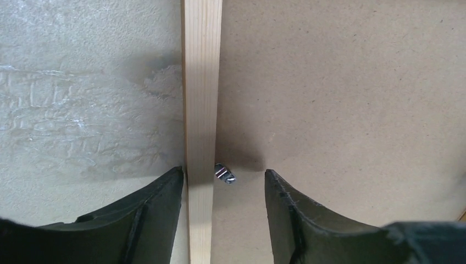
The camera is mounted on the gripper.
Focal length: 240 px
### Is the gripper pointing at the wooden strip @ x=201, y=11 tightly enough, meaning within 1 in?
No

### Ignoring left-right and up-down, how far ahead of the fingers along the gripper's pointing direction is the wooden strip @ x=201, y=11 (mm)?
24 mm

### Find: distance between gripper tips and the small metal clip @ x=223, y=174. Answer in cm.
0.6 cm

